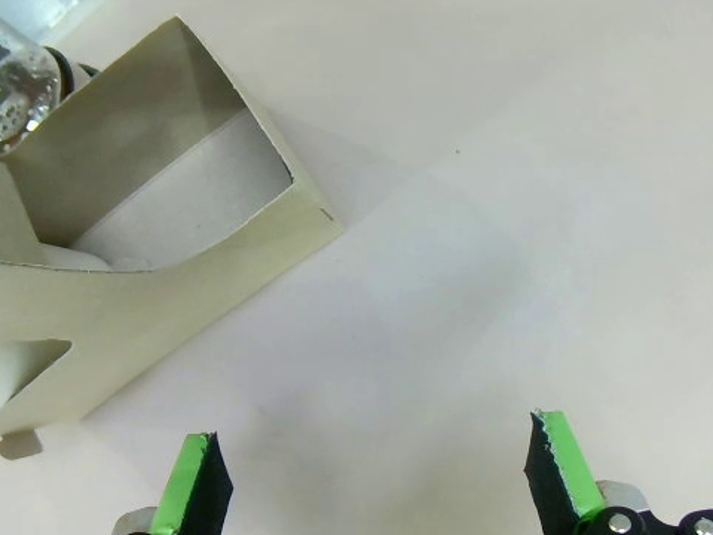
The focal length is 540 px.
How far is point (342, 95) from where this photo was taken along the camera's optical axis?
261 millimetres

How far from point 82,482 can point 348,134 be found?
23.9 centimetres

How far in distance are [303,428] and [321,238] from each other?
8.9 centimetres

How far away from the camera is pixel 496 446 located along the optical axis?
0.227 meters

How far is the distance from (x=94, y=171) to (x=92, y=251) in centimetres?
5.3

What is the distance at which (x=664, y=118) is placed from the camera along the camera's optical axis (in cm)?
23.1

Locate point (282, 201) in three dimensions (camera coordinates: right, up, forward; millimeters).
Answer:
(-25, 23, 184)

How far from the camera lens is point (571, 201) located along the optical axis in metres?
0.235

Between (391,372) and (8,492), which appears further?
(8,492)

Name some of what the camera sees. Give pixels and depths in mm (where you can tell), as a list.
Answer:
- carrier (115, 272)
- table (562, 153): 238 mm

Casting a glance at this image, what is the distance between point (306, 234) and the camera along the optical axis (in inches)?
8.93

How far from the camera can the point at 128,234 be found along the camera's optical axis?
0.272 meters

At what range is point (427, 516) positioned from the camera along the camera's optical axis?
0.748 feet

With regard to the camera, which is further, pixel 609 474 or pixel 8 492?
pixel 8 492

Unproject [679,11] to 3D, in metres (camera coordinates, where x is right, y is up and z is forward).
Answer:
(0.176, 0.144, 0.236)

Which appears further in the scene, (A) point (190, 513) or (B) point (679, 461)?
(B) point (679, 461)

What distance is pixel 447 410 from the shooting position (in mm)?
233

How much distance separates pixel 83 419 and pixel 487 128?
0.858 ft
